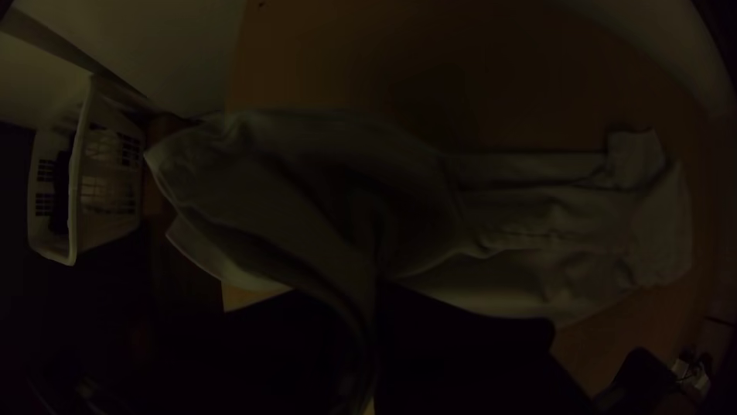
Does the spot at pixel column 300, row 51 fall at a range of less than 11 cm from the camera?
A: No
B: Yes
A
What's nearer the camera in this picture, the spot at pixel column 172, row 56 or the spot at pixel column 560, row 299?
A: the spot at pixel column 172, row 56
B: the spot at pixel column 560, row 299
B
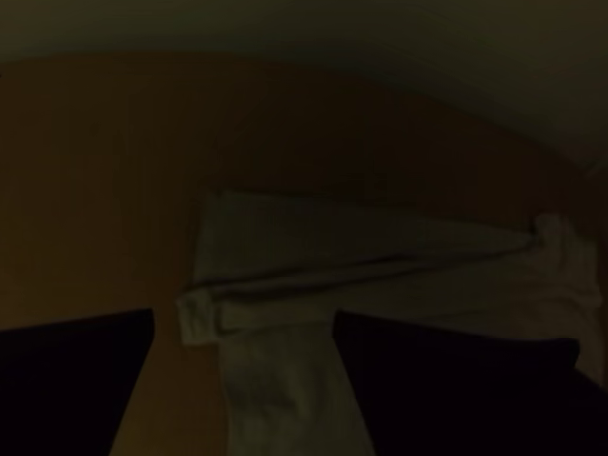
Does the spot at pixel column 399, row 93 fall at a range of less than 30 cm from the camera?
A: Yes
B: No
B
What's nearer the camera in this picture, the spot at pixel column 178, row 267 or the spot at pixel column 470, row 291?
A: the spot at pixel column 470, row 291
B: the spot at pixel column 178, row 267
B
